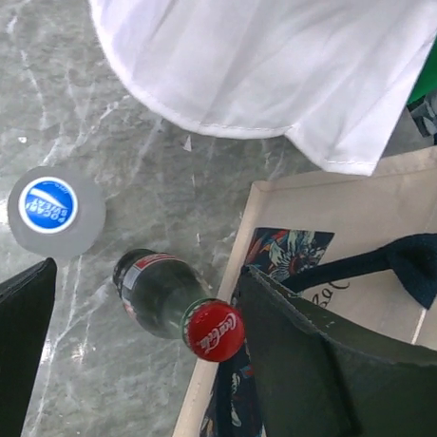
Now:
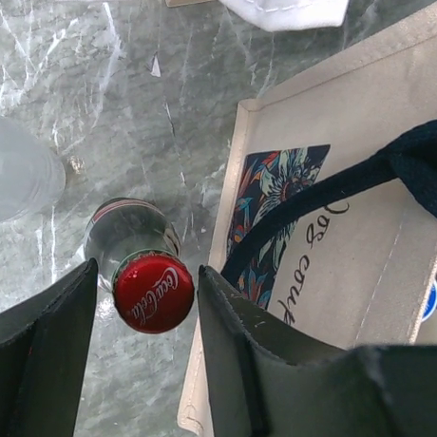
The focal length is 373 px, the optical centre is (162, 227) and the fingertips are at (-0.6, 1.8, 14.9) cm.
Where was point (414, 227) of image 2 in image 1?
[400, 307]
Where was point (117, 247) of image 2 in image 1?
[172, 294]
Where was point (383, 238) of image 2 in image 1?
[376, 313]
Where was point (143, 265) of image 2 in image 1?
[210, 308]
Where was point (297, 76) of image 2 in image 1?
[311, 173]
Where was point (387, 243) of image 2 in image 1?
[379, 316]
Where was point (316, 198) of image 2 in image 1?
[326, 274]
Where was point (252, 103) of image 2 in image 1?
[264, 184]
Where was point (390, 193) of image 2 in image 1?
[384, 279]
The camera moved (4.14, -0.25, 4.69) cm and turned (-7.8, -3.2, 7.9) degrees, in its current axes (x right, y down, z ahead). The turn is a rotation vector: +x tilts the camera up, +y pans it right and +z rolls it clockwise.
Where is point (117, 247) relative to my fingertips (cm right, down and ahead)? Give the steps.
In image 1: (172, 294)
Lens distortion: small
Corrected for the turn = (172, 294) rotated by (7.8, 3.2, -7.9) degrees = (198, 239)
Parallax in x = 198 − 117 = 81 px
Pixels from centre = 198 − 162 = 36 px
Depth = (focal length × move right − pixels from centre × move ahead) ÷ parallax = (373 × 4.14 − 36 × 4.69) ÷ 81 = (1544.22 − 168.84) ÷ 81 = 1375.38 ÷ 81 = 17.0 cm
Right of the camera = (x − centre x) × depth ÷ focal length = (117 − 162) × 17.0 ÷ 373 = -2.1 cm
Down from the camera = (y − centre y) × depth ÷ focal length = (247 − 227) × 17.0 ÷ 373 = 0.9 cm
From the fingertips = (right, down, depth) − fingertips = (-2.1, 0.9, 17.0) − (-0.6, 1.8, 14.9) = (-1.5, -0.9, 2.1) cm
If I closed now, would that point be between the fingertips? no
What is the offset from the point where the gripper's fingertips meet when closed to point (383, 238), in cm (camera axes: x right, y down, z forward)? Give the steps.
In image 1: (376, 313)
Lens distortion: too large to triangulate
Estimated depth ≈ 14.6 cm
Right of the camera ≈ 8.8 cm
Down from the camera ≈ 0.5 cm
From the fingertips = (right, down, depth) − fingertips = (8.8, 0.5, 14.6) − (-0.6, 1.8, 14.9) = (9.4, -1.3, -0.3) cm
If I closed now, would that point be between the fingertips? no
